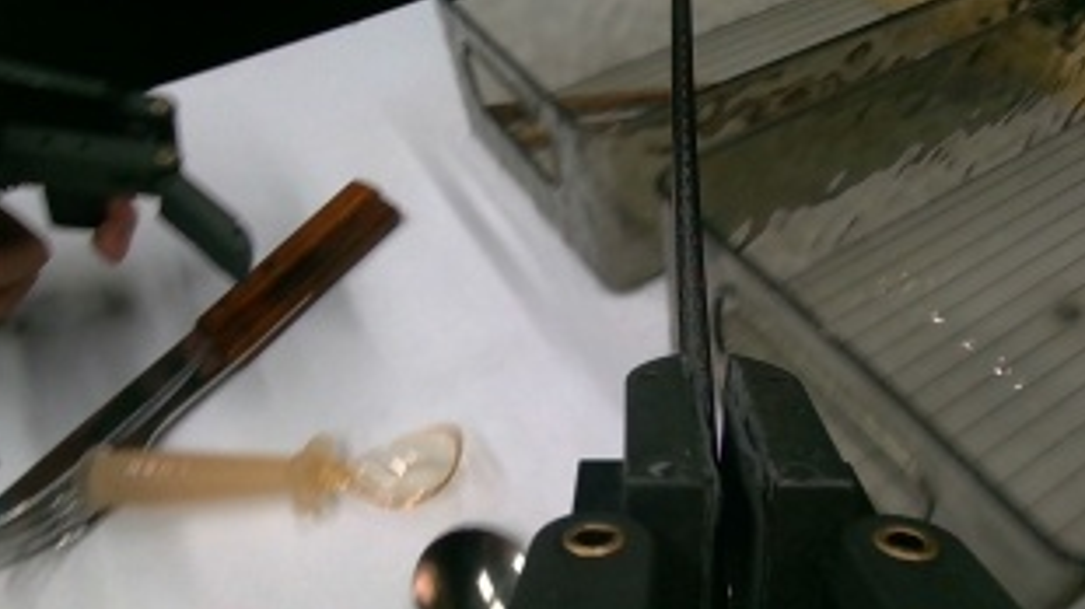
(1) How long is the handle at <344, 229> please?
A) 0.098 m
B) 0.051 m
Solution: A
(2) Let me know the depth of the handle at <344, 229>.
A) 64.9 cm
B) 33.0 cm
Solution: B
